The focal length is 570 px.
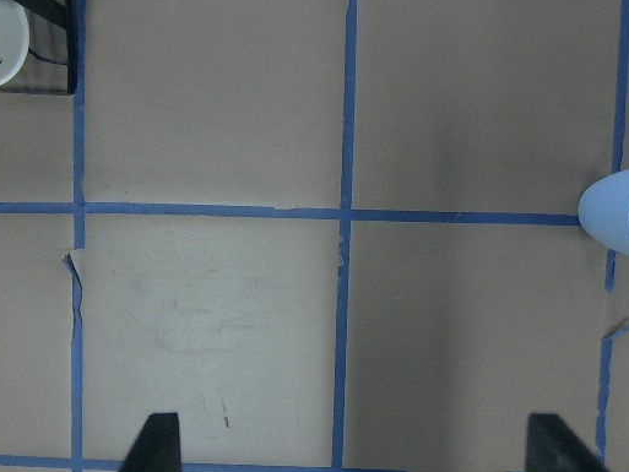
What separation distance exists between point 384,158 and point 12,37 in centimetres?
31.0

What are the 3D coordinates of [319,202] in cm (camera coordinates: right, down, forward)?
(0.4, -3.0, 51.1)

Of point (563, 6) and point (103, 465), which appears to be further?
point (103, 465)

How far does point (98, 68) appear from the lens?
500 millimetres

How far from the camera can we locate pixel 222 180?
50.9cm

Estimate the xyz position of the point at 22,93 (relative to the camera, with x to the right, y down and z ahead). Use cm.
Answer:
(-26.2, -12.8, 50.1)

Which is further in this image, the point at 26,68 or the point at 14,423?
the point at 14,423

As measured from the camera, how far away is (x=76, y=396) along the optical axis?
526 millimetres

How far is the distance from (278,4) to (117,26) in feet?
0.48

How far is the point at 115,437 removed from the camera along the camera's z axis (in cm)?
52.9

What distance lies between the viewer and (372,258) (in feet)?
1.69

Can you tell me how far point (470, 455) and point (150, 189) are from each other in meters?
0.38

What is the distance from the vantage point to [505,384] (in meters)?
0.53

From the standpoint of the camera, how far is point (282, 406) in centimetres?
52.7

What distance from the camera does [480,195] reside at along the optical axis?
1.675 feet

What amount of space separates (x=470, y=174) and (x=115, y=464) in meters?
0.42

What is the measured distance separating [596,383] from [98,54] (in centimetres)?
53.9

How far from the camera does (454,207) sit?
512mm

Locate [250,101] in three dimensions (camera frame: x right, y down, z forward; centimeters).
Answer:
(-5.7, -12.1, 50.3)

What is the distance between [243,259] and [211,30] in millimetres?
207
